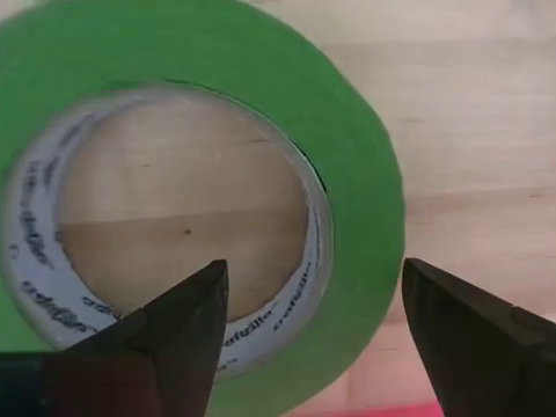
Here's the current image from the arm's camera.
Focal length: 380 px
(1) How much distance separates the camera from the green tape roll near (166, 190), in centimeters? Use a full sentence.
Solution: The green tape roll near (166, 190) is at a depth of 11.2 cm.
(2) How far back from the lens is the spot at pixel (241, 166), in centimeters? Use a full sentence.
Solution: The spot at pixel (241, 166) appears at a camera distance of 11.2 cm.
(3) Which is the more faraway one, the spot at pixel (51, 205) or the spot at pixel (526, 279)? Use a full sentence.
Solution: Of the spot at pixel (51, 205) and the spot at pixel (526, 279), the more distant from the viewpoint is the spot at pixel (526, 279).
(4) i need the depth for the spot at pixel (434, 95)
Measure in centimeters. Use a full sentence.
Solution: Looking through the camera, the spot at pixel (434, 95) is about 11.1 cm away.
(5) how far away is the green tape roll near (166, 190) from the spot at pixel (53, 144)
Measure in centimeters. Use a full sentence.
Solution: The direct distance between the spot at pixel (53, 144) and the green tape roll near (166, 190) works out to 3.1 cm.
(6) distance the spot at pixel (41, 153) and the spot at pixel (241, 166)
Measure in centimeters. Use a full sentence.
Solution: The straight-line distance between the spot at pixel (41, 153) and the spot at pixel (241, 166) is 5.1 cm.
